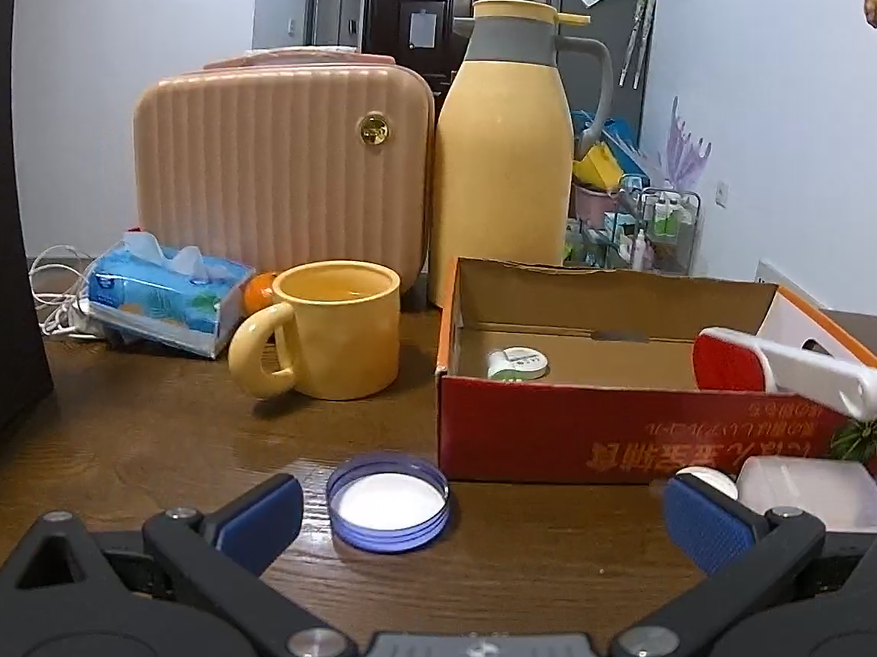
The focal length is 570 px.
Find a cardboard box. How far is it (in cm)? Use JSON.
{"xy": [620, 410], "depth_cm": 30.6}
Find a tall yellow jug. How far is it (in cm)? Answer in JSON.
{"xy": [502, 177], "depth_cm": 50.7}
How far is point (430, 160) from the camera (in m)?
0.52
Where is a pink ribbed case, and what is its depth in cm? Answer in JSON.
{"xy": [257, 167], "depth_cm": 48.6}
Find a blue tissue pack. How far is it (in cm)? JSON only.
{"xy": [177, 297], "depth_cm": 41.2}
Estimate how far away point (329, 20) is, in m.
3.55
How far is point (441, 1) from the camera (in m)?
4.07
